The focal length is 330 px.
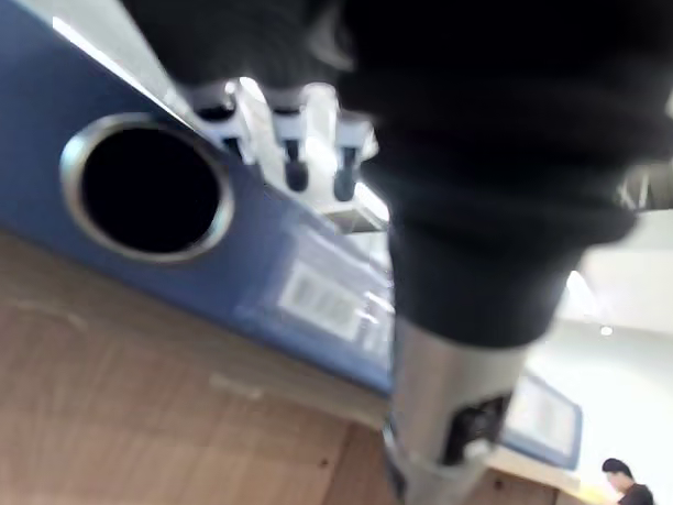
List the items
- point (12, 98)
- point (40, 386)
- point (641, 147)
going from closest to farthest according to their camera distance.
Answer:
point (641, 147) → point (12, 98) → point (40, 386)

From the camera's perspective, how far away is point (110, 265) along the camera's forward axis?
69 millimetres

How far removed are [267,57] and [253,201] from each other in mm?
31

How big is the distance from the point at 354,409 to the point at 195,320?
3.17 inches

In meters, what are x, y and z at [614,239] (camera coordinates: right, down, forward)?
(0.045, -0.002, 0.053)

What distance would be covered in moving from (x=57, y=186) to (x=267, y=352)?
2.31 inches

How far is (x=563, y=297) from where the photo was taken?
61 millimetres

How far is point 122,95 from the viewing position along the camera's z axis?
7.5cm

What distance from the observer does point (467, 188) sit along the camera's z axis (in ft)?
0.158

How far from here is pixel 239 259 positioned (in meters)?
0.079

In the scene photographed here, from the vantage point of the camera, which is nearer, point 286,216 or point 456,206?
point 456,206

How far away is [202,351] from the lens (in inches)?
3.66

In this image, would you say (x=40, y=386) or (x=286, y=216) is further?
(x=40, y=386)

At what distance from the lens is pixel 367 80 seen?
0.051m

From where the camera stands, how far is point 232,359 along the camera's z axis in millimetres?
95

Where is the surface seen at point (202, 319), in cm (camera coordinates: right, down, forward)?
(-3.2, 1.6, 7.9)

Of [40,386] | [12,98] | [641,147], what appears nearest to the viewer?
[641,147]

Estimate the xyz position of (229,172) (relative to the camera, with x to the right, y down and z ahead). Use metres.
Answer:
(-0.024, -0.018, 0.076)

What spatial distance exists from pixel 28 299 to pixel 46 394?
91mm

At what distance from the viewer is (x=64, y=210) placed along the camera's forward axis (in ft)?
0.209

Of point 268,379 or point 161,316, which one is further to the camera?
point 268,379

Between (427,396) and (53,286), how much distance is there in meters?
0.084

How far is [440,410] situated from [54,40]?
0.110 metres
